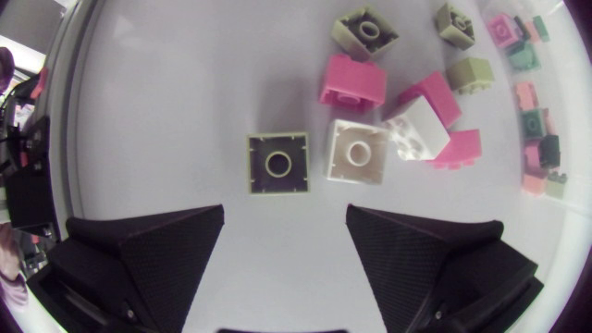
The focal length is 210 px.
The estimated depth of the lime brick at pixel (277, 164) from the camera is 4 inches.
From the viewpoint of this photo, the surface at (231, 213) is 5 inches away.
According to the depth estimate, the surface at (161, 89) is 5 inches from the camera.
